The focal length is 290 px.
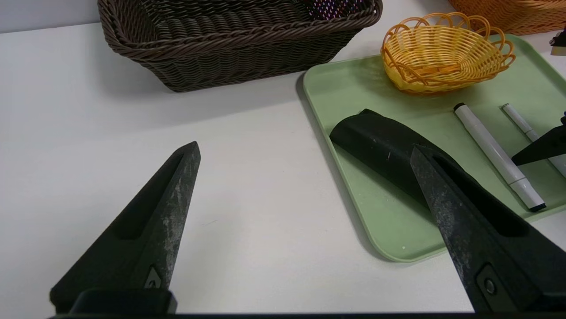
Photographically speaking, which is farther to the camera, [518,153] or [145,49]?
[518,153]

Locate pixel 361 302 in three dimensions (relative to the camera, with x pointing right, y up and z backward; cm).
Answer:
(7.3, -13.1, -26.4)

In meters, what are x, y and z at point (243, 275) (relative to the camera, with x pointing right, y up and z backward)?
(-0.036, -0.107, -0.268)

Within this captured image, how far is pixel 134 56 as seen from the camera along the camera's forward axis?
0.868ft

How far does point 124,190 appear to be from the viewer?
0.982 ft

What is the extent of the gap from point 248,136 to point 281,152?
44 millimetres

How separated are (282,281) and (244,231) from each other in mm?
60

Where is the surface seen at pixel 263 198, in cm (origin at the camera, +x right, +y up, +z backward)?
(-2.0, -4.0, -30.5)

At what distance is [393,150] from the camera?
29.7 cm

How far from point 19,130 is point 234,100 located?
24.8 centimetres

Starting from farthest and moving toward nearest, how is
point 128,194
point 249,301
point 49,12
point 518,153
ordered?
1. point 49,12
2. point 518,153
3. point 128,194
4. point 249,301

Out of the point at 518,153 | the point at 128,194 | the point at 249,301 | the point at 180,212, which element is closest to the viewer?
the point at 180,212

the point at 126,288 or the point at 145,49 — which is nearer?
the point at 126,288

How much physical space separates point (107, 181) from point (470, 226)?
327 millimetres

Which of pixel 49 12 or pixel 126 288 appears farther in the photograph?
pixel 49 12

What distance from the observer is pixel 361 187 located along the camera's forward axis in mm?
318

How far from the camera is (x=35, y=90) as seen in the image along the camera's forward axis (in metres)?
0.352

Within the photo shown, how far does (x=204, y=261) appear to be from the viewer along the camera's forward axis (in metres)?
0.272

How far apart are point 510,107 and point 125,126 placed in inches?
19.71

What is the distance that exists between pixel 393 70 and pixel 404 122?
0.222 feet

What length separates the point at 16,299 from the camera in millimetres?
247

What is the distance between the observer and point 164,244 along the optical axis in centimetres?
8.4

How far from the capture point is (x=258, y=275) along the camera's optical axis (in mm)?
269
